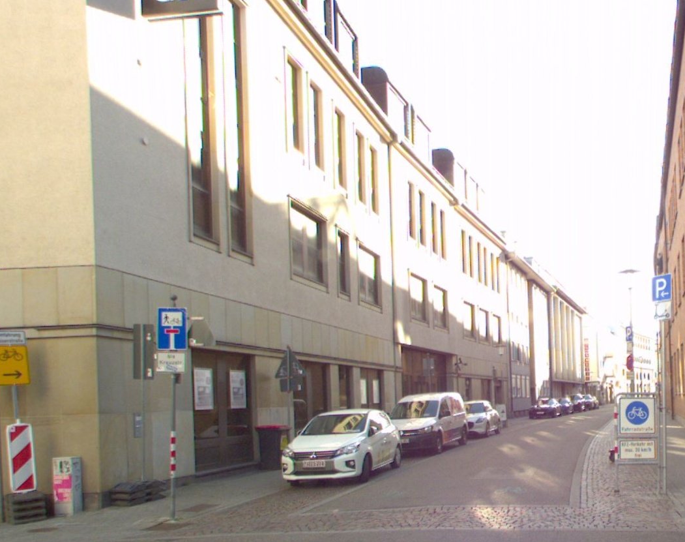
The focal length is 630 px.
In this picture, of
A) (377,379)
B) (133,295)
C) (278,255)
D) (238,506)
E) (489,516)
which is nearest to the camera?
(489,516)

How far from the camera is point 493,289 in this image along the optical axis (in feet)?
136

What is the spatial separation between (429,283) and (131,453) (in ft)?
64.3

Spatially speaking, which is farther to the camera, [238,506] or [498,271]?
[498,271]

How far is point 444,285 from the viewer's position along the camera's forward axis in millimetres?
32239

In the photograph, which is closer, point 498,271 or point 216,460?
point 216,460

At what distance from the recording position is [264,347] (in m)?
16.9

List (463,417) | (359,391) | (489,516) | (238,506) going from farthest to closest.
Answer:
(359,391) → (463,417) → (238,506) → (489,516)

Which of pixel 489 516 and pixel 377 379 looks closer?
pixel 489 516

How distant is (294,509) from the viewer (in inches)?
397

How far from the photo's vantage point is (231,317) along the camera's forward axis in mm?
15771

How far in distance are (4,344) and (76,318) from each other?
3.37ft

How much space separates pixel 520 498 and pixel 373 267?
54.8 feet

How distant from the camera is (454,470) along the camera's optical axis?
1302 centimetres

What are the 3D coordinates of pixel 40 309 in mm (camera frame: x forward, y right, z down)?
(12498, -4687, 765)

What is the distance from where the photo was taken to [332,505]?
32.8 feet

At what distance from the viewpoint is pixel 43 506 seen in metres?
11.4

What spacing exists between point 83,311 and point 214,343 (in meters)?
2.79

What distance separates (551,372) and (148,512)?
52.1m

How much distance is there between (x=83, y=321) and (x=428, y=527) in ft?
24.2

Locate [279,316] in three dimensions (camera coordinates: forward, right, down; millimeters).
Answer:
(17762, -1453, 1200)

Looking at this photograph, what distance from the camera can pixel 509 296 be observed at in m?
44.9

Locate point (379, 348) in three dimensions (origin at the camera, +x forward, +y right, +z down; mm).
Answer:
(24325, 1430, 2824)
